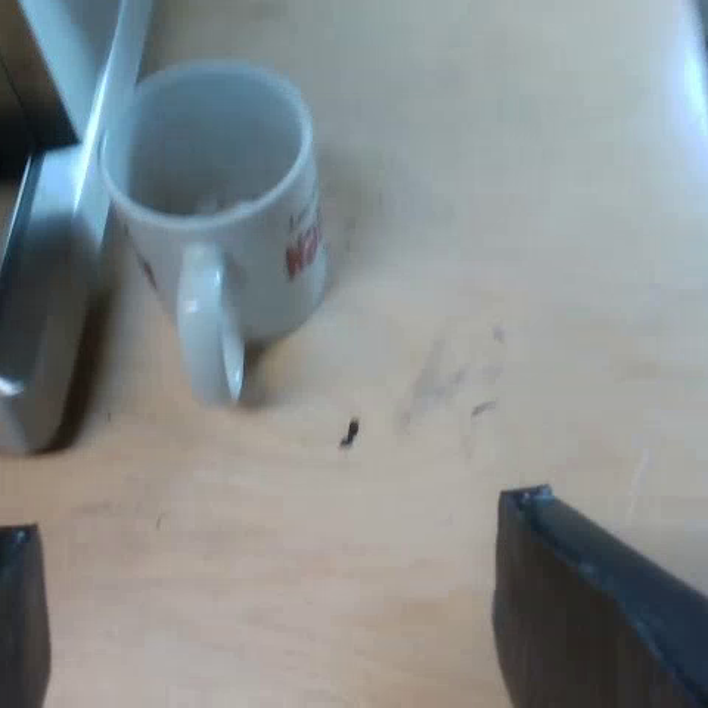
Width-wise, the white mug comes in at 7.6 cm.
